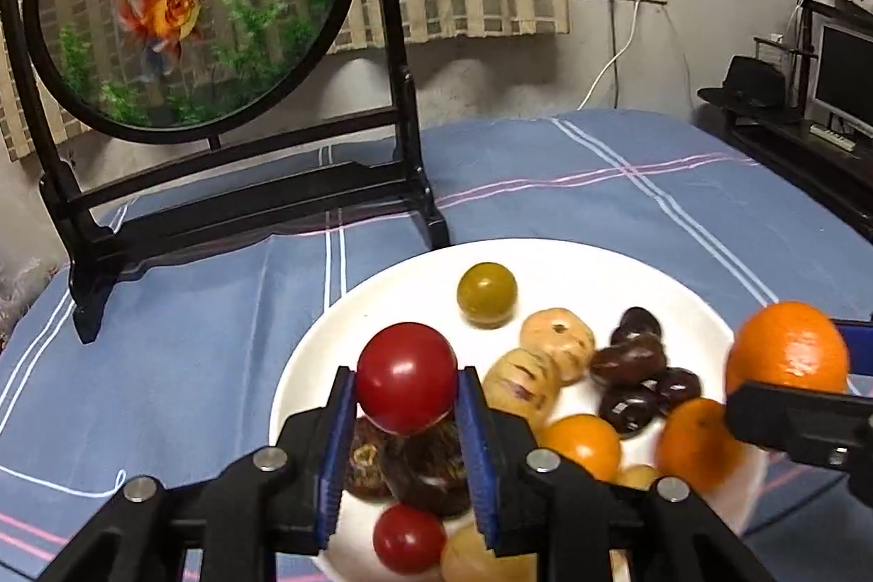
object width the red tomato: 3 cm
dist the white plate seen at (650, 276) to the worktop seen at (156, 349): 36 cm
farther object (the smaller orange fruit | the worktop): the worktop
